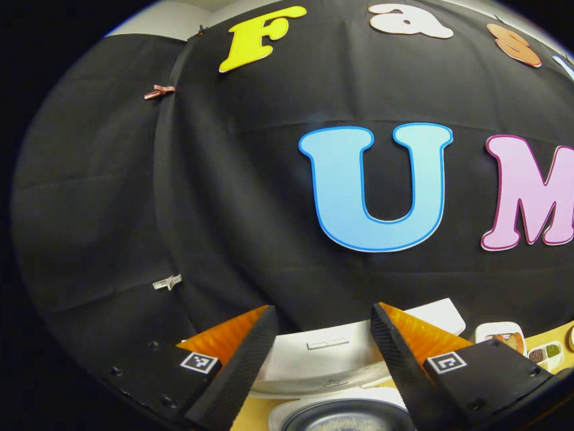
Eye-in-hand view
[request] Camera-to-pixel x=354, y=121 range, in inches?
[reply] Around 15.8 in
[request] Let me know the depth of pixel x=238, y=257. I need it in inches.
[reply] Around 22.8 in
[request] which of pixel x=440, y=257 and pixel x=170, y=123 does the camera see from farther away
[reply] Pixel x=170, y=123
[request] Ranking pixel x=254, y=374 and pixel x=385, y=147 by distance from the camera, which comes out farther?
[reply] Pixel x=385, y=147
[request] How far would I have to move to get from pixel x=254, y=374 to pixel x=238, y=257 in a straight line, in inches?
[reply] Around 19.9 in
